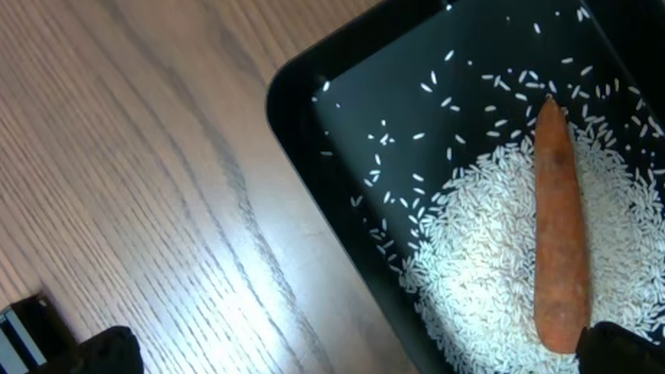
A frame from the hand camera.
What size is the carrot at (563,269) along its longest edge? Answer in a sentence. The actual length of the carrot at (563,269) is close to 12.4 centimetres.
